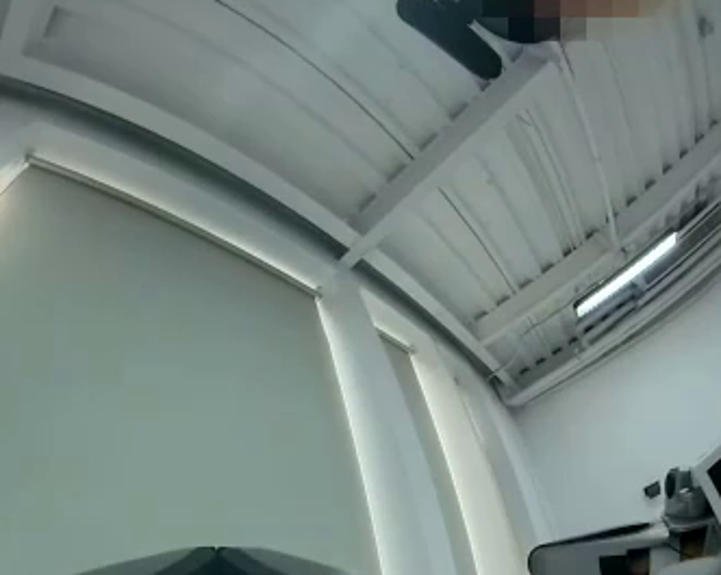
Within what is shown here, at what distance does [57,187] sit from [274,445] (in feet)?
4.121

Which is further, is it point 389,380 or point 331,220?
point 331,220

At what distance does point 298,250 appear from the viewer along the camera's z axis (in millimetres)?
1730

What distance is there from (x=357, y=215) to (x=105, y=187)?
54.98 inches

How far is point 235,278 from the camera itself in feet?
4.585

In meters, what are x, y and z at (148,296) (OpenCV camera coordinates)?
(-0.657, -0.005, 0.908)

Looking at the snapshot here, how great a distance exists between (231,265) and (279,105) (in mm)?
810

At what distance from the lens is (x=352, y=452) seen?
1222 mm

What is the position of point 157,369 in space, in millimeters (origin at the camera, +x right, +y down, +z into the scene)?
(-535, 204, 743)

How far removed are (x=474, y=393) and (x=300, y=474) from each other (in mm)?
2491

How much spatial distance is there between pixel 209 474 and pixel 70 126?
141.4 centimetres

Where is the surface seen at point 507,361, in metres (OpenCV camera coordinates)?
(1.690, 0.749, 3.840)

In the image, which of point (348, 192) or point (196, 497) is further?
point (348, 192)

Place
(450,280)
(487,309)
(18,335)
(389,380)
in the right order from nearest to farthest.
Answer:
(18,335)
(389,380)
(450,280)
(487,309)

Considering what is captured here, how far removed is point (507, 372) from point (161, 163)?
12.843ft

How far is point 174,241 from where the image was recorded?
1239 millimetres

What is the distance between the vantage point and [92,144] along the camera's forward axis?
100.7 centimetres

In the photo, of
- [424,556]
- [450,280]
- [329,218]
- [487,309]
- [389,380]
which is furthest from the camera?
[487,309]

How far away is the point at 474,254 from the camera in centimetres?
271.3

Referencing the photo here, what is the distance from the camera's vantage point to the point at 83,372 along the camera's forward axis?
0.558 metres

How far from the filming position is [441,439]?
210.0cm

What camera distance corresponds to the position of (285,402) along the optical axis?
109.5 centimetres

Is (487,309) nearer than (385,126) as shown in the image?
No
